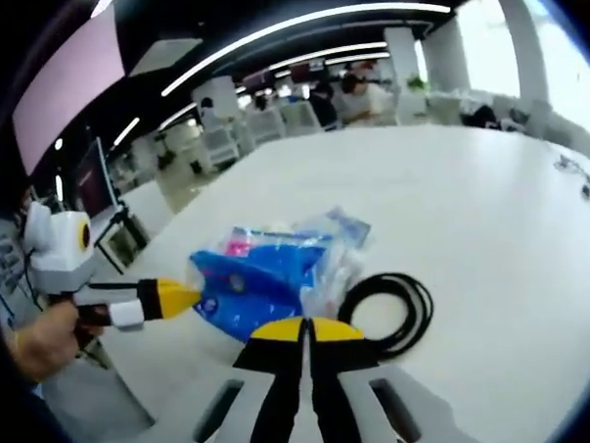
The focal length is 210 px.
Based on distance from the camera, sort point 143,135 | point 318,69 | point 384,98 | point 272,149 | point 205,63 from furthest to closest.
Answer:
point 143,135
point 205,63
point 318,69
point 384,98
point 272,149

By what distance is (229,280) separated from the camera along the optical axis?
174 millimetres

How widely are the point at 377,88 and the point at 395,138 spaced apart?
166.9 centimetres

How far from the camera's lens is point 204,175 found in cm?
419.4

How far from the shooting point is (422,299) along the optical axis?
0.629 feet

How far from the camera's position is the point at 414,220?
0.31 m

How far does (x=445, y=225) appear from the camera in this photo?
275mm

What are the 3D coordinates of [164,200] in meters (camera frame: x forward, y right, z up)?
(1.753, -1.287, 0.213)

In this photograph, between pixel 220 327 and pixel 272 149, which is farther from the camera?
pixel 272 149

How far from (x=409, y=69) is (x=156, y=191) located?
585.1cm

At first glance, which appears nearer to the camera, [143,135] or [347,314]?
[347,314]

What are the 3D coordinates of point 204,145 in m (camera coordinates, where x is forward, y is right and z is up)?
(2.743, -1.347, 1.132)

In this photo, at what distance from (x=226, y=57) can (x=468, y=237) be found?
19.216ft

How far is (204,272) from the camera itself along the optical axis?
0.18 m

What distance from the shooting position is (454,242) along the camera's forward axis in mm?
243

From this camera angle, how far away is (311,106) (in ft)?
6.30

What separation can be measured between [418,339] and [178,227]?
629 millimetres
